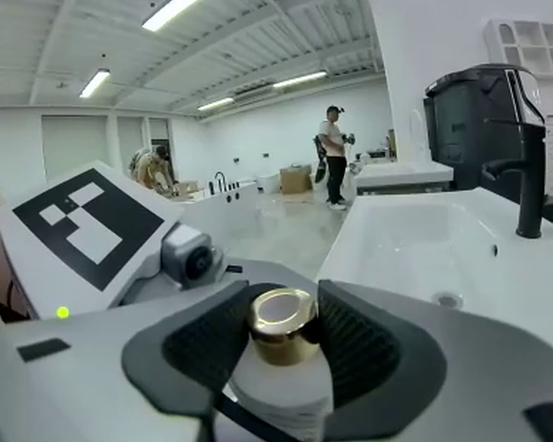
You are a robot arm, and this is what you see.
1. I need to know which is nearer the camera, point (299, 266) or the sink basin located at (462, 242). Reply in plain English.
the sink basin located at (462, 242)
2. In terms of distance from the camera, does point (403, 166) exceed point (225, 94)?
no
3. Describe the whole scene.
In the foreground, a gripper with dark fingers holds a shiny gold-coloured object, with a black-and-white square marker on a panel to the left. A white sink with a black faucet is on the right. Behind them is a bright white room with ceiling lights, cardboard boxes and two people, one of them wearing a dark cap.
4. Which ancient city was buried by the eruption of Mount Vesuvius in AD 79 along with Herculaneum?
Pompeii
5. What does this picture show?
A gripper with dark padded fingers holds a small gold-coloured object near a white sink, in a large white room with people in the background.
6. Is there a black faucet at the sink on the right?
Yes, a black faucet stands at the sink on the right.
